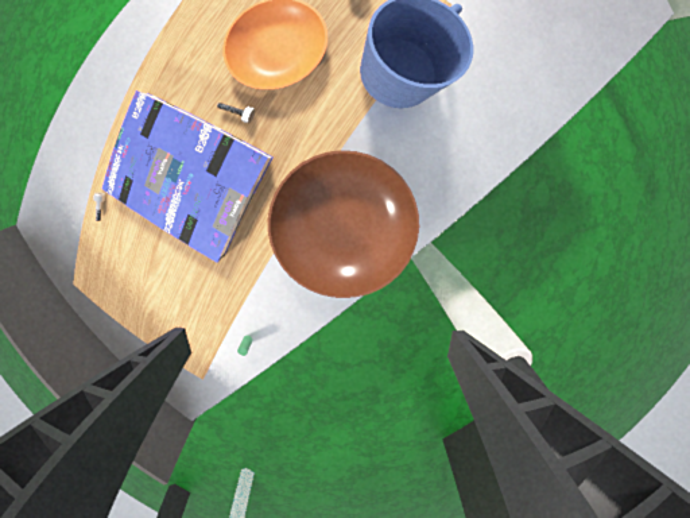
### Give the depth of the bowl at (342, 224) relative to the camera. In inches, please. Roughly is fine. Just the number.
14

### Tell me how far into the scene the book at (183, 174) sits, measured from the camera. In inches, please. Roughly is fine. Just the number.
12

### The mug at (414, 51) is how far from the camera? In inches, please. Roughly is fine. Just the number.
11

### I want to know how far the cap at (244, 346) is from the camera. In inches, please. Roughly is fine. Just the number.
15

